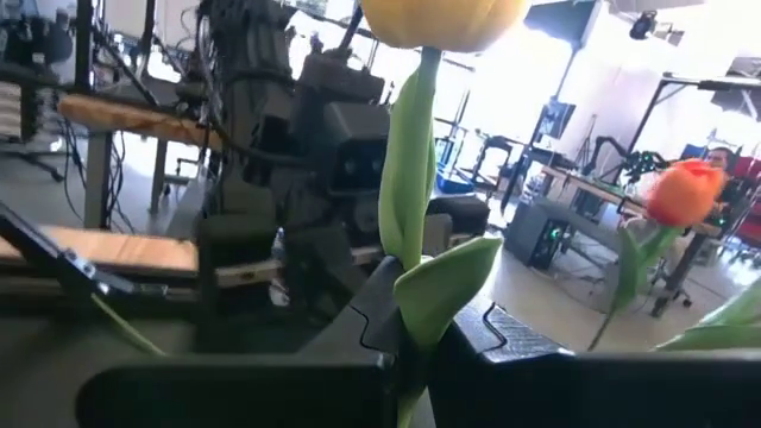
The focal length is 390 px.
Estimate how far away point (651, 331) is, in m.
2.784
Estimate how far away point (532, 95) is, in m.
4.159
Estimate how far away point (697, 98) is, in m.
3.376
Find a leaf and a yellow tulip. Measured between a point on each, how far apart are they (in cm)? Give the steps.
Leaf: pixel (440, 285), depth ~ 7.5 cm
Yellow tulip: pixel (458, 25), depth ~ 8.4 cm
Gap across the image ~ 5.5 cm
Depth gap = 8.4 - 7.5 = 0.9 cm
Straight-line distance = sqrt(gap across the image**2 + depth gap**2) = sqrt(5.5**2 + 0.9**2) = 5.6 cm
